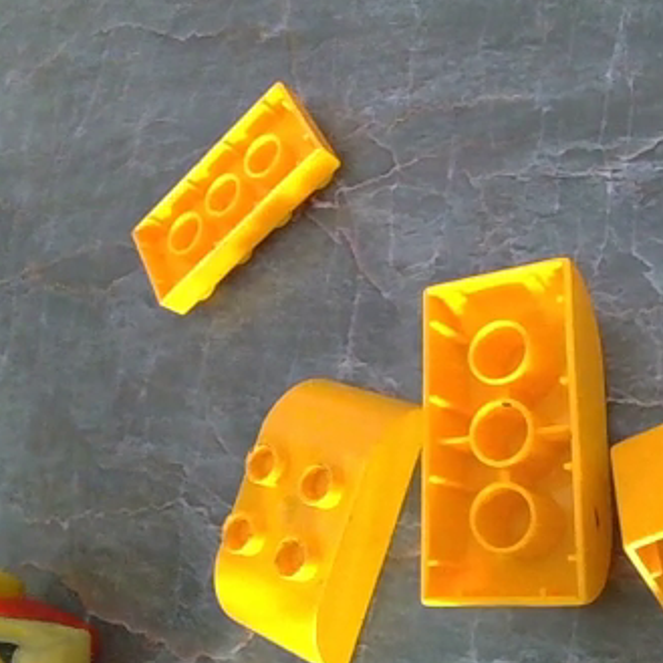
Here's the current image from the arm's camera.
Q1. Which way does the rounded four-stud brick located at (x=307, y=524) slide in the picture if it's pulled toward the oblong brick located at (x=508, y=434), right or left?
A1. right

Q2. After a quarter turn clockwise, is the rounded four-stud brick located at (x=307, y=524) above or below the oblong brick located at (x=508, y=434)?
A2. above

